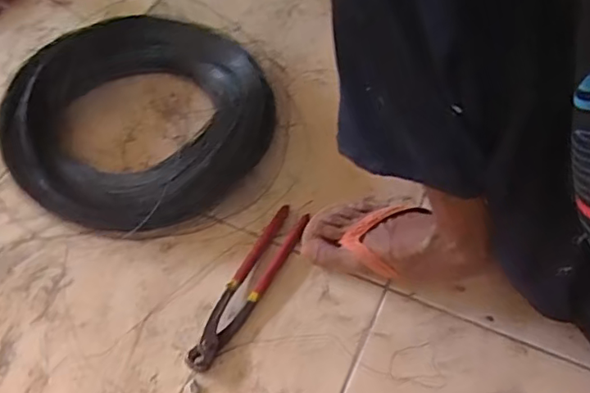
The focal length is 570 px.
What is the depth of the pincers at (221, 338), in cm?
64.7
